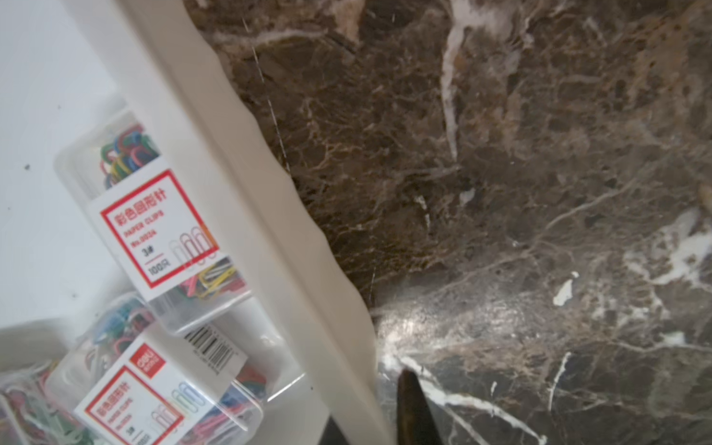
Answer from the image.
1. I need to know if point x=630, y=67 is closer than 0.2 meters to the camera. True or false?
true
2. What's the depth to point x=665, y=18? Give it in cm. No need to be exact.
Close to 10 centimeters.
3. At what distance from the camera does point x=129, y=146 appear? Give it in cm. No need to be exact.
Somewhere near 11 centimeters.
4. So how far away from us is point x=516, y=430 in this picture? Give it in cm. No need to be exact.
That's 14 centimeters.
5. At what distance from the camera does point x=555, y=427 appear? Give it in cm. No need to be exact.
Estimated at 14 centimeters.
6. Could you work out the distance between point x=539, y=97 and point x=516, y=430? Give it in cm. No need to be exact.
About 13 centimeters, straight-line.
